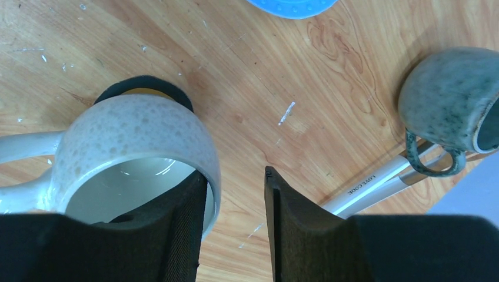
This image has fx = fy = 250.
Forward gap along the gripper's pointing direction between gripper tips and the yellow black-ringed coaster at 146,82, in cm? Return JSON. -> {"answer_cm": 6.8}
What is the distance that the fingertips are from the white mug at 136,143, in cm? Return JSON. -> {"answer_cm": 5.9}
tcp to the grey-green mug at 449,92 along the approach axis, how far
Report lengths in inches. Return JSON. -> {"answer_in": 3.6}
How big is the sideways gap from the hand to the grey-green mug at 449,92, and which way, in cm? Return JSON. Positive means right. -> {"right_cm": 18.3}
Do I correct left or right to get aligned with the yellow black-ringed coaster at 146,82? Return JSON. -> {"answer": "left"}
